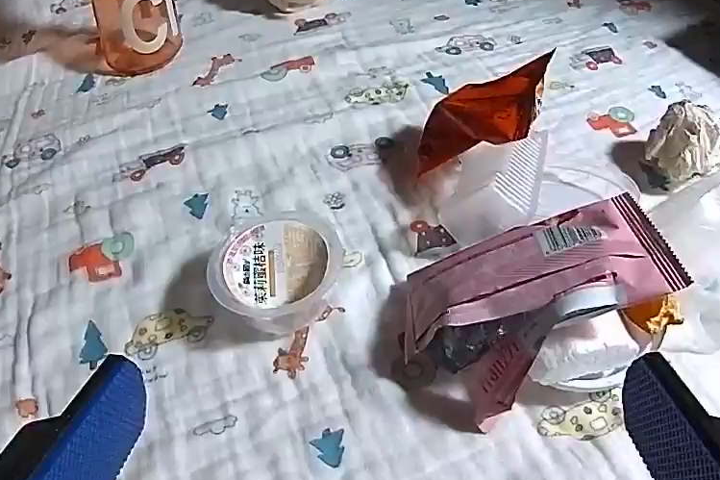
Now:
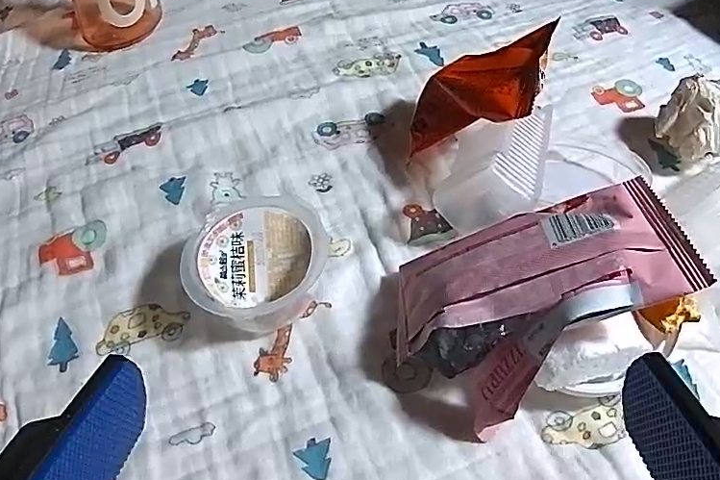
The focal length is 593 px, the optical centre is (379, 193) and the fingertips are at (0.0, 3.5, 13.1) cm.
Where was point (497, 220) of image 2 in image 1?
[496, 233]
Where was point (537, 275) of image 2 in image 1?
[531, 279]
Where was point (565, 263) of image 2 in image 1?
[556, 268]
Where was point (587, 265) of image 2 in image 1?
[576, 269]
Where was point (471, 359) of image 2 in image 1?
[472, 356]
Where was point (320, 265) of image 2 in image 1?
[335, 274]
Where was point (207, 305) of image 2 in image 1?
[232, 306]
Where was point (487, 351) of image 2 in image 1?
[487, 349]
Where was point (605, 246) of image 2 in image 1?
[593, 254]
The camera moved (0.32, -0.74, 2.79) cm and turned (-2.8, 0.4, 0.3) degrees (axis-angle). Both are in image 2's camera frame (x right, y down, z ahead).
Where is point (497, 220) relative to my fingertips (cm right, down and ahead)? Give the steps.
In image 1: (496, 233)
Lens distortion: small
Without the rotation = (496, 233) rotated by (2.8, -0.4, -0.3) degrees = (492, 203)
Shift in y = 203 - 220 = -17 px
Pixels from centre = 203 - 193 = 10 px
Depth = (focal length × move down - pixels from centre × move ahead) / shift = (593 × (-0.74) - 10 × 2.79) / (-17) = (-438.82 - 27.9) / (-17) = -466.72 / (-17) = 27.5 cm
Right of the camera = (x - centre x) × depth / focal length = (497 - 379) × 27.5 / 593 = 5.5 cm
Down from the camera = (y - centre y) × depth / focal length = (220 - 193) × 27.5 / 593 = 1.3 cm
Offset = (right, down, depth) - fingertips = (5.5, 1.3, 27.5) - (0.0, 3.5, 13.1) = (5.5, -2.2, 14.4) cm
If I closed now, would that point be between the fingertips? no
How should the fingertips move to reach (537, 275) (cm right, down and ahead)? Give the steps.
In image 1: (531, 279)
Lens distortion: small
Without the rotation = (531, 279) rotated by (2.8, -0.4, -0.3) degrees = (526, 249)
Shift in y = 249 - 275 = -26 px
Pixels from centre = 249 - 193 = 56 px
Depth = (focal length × move down - pixels from centre × move ahead) / shift = (593 × (-0.74) - 56 × 2.79) / (-26) = (-438.82 - 156.24) / (-26) = -595.06 / (-26) = 22.9 cm
Right of the camera ≈ 6.3 cm
Down from the camera ≈ 3.3 cm
Offset = (right, down, depth) - fingertips = (6.3, 3.3, 22.9) - (0.0, 3.5, 13.1) = (6.3, -0.2, 9.8) cm
If I closed now, would that point be between the fingertips? no
